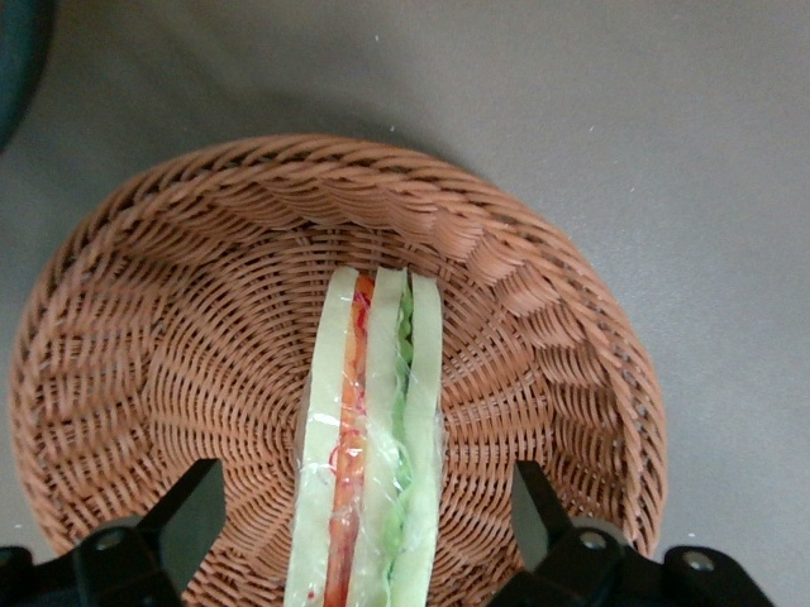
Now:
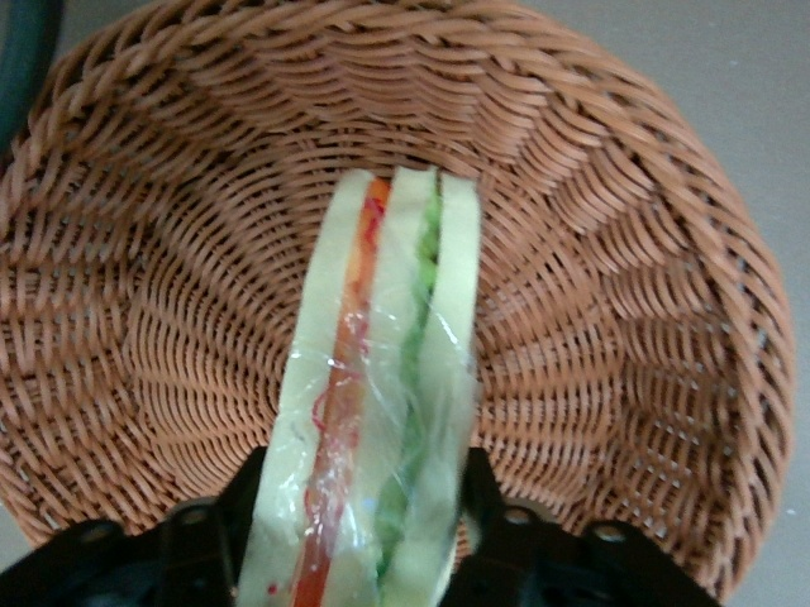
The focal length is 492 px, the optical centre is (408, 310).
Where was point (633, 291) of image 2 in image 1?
[555, 364]
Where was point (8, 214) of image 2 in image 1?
[66, 298]
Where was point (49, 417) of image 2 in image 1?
[81, 455]
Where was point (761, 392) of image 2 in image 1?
[642, 449]
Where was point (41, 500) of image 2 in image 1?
[71, 524]
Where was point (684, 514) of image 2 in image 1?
hidden
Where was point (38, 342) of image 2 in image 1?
[76, 393]
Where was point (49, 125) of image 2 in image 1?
[107, 236]
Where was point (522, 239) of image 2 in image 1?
[471, 319]
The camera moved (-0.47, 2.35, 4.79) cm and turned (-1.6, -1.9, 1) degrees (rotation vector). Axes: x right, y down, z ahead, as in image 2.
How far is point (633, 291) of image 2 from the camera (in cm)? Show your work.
Same point in image 1: (555, 364)
Lens distortion: small
With the camera's turn undone = (555, 364) rotated by (1.6, 1.9, -1) degrees = (573, 348)
Shift in x = 573 - 633 = -60 px
Pixels from centre = 573 - 408 = 165 px
Depth = (focal length * move right - pixels from centre * move ahead) / shift = (492 * (-0.47) - 165 * 4.79) / (-60) = (-231.24 - 790.35) / (-60) = -1021.59 / (-60) = 17.0 cm
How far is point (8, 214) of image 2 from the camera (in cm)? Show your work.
Same point in image 1: (66, 298)
Lens distortion: small
With the camera's turn undone = (66, 298) rotated by (1.6, 1.9, -1) degrees = (89, 290)
Shift in x = 89 - 8 = 81 px
Pixels from centre = 89 - 408 = -319 px
Depth = (focal length * move right - pixels from centre * move ahead) / shift = (492 * (-0.47) - (-319) * 4.79) / 81 = (-231.24 - (-1528.01)) / 81 = 1296.77 / 81 = 16.0 cm
